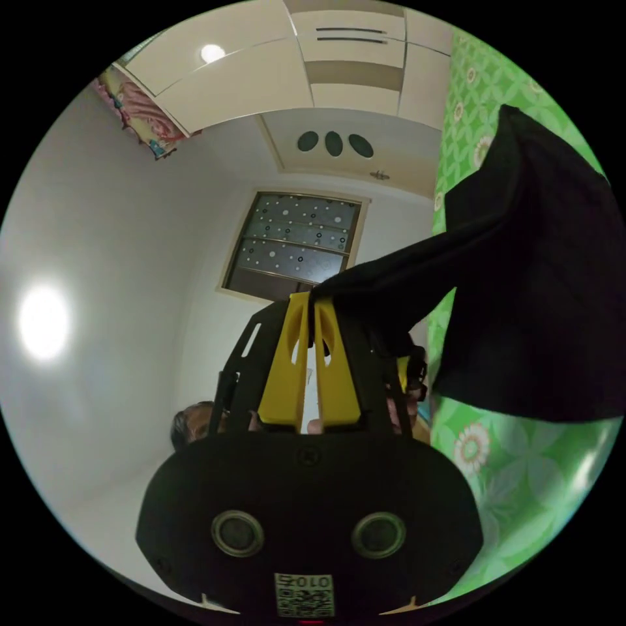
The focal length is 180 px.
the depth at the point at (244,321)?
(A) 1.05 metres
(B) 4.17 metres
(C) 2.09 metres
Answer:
(C)
